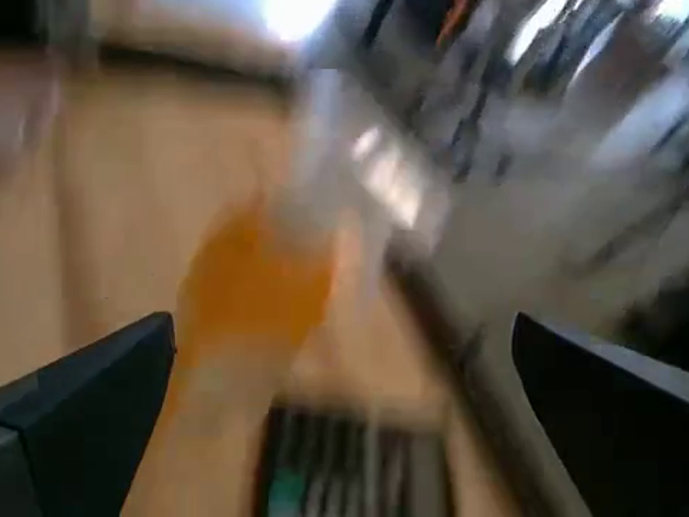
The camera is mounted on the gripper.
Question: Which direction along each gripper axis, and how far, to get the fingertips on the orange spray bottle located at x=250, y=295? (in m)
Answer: 0.045 meters left / 0.054 meters down / 0.138 meters forward

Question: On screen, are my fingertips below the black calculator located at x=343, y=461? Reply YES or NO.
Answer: NO

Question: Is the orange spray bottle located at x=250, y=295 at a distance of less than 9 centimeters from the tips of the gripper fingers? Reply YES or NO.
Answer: NO

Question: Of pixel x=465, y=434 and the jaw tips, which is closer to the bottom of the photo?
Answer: pixel x=465, y=434

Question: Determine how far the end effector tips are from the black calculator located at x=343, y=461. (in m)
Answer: 0.279 meters

